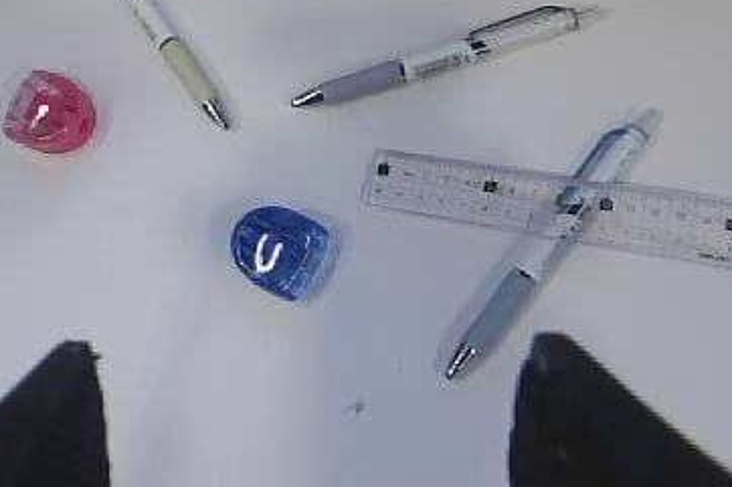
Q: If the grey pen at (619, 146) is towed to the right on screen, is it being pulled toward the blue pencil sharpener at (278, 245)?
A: No
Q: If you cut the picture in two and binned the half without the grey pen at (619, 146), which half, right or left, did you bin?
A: Left
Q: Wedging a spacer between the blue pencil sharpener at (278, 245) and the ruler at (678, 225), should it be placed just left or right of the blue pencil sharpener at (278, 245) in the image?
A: Right
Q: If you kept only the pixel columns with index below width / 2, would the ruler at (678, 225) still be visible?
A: No
